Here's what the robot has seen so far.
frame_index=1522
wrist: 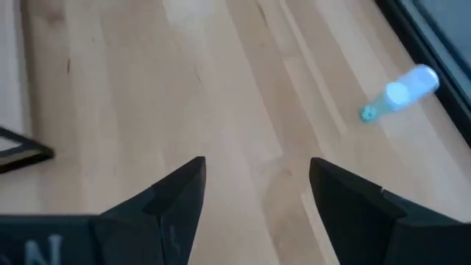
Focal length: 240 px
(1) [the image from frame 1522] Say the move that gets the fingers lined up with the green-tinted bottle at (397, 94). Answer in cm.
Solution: Approximately 17.1 centimetres to the right and 0.1 centimetres up.
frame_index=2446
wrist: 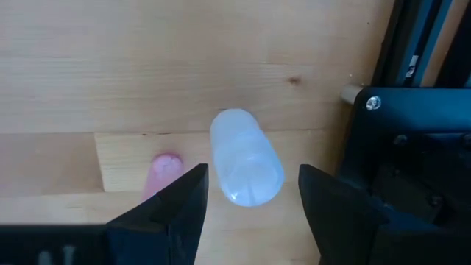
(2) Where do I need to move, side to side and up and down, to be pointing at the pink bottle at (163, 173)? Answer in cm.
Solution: Shift it 6.2 centimetres to the left and 3.4 centimetres down.
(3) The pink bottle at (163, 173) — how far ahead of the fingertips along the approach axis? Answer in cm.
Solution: 5.5 centimetres ahead.
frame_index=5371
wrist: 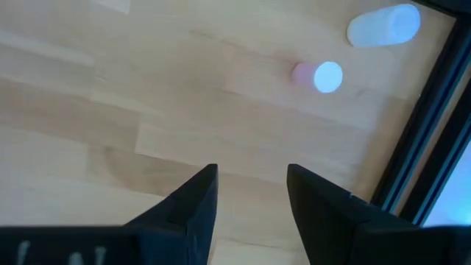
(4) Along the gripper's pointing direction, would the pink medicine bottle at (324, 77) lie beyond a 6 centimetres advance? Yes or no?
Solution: yes
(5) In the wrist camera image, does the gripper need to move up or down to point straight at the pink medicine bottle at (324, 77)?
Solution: The answer is up.
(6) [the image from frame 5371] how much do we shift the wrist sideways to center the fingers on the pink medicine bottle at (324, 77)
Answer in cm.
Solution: Maybe 7.0 centimetres to the right.
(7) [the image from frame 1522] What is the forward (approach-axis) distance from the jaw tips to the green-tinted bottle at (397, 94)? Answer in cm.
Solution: About 16.4 centimetres.
